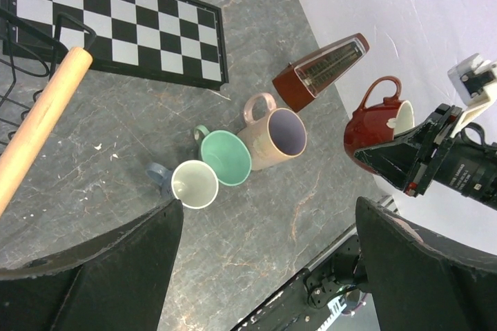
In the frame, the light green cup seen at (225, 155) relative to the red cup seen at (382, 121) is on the left.
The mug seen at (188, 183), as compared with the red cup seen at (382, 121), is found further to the left in the image.
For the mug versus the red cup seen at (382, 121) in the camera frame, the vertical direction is down.
